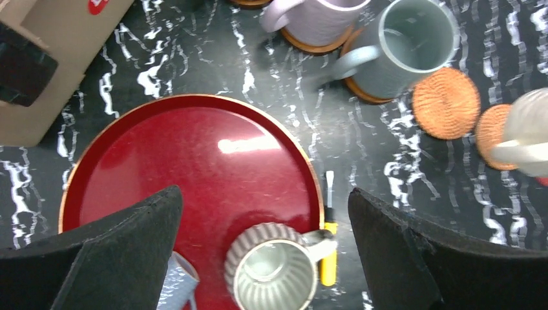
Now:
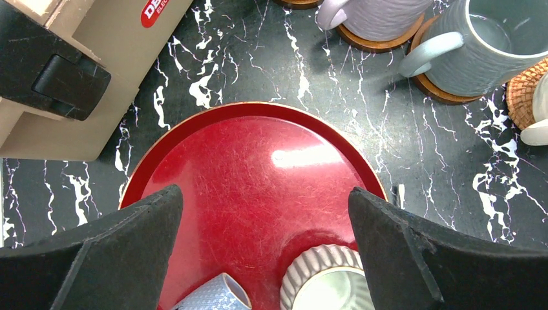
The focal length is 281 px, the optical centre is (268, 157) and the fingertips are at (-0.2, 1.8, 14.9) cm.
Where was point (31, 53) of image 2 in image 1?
out of view
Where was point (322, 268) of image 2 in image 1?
[260, 242]
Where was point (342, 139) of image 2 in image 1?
[282, 132]
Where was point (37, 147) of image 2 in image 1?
out of view
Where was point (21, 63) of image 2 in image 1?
out of view
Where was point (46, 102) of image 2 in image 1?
out of view
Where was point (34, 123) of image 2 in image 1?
out of view
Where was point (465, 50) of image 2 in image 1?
[380, 61]
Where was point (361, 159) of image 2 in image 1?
[298, 149]
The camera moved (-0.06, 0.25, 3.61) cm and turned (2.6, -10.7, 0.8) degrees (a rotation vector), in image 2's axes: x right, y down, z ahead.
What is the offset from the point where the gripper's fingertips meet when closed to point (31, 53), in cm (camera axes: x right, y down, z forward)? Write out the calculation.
Match in image 1: out of view, so can't triangulate
Depth ~ 17.0 cm
Right of the camera ~ -14.6 cm
Down from the camera ~ -6.4 cm
From the fingertips = (right, down, depth) - fingertips = (-14.6, -6.4, 17.0) - (-0.2, 1.8, 14.9) = (-14.4, -8.2, 2.1) cm
Would the fingertips close on that exact spot? no
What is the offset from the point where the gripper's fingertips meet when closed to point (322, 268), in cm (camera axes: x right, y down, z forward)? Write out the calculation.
Match in image 1: (260, 242)
Lens distortion: small, but the shift is too small to rely on once the turn is undone
Depth ~ 24.0 cm
Right of the camera = (x - centre x) * depth / focal length = (322 - 268) * 24.0 / 281 = 4.6 cm
Down from the camera = (y - centre y) * depth / focal length = (268 - 157) * 24.0 / 281 = 9.5 cm
From the fingertips = (right, down, depth) - fingertips = (4.6, 9.5, 24.0) - (-0.2, 1.8, 14.9) = (4.8, 7.7, 9.1) cm
Would the fingertips close on that exact spot? no
